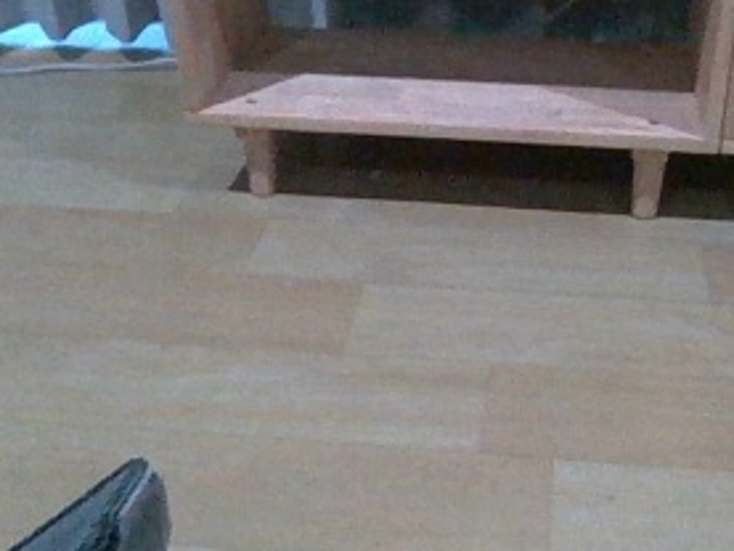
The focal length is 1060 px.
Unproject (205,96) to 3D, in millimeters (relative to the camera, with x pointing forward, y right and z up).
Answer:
(1245, -183, 205)

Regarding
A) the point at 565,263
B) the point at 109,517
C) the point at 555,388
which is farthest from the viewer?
the point at 565,263

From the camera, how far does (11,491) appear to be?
0.860 meters

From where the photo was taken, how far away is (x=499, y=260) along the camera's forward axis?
1.118m

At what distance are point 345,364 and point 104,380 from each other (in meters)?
0.214

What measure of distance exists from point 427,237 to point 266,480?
0.399m

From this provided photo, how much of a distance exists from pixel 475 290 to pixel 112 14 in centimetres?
89.6

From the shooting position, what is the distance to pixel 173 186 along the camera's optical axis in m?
1.296

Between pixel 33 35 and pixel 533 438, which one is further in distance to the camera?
pixel 33 35

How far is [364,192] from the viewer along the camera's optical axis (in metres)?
1.264

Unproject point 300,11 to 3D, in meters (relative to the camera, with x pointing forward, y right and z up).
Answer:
(1.549, -0.092, 0.380)

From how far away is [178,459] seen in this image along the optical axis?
878 millimetres

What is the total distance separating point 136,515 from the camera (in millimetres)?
96

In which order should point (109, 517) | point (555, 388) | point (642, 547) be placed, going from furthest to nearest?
point (555, 388) → point (642, 547) → point (109, 517)

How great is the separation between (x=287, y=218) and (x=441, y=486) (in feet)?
1.523

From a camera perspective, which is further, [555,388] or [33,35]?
[33,35]

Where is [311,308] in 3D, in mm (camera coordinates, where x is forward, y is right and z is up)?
(1055, -52, -33)

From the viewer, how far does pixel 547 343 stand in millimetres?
988

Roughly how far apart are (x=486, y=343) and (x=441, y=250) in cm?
17.5

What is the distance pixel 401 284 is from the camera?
3.561 feet

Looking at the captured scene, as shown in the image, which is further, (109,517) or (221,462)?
(221,462)

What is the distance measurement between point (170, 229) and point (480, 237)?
34.4 cm

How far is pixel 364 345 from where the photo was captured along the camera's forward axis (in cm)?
99.9
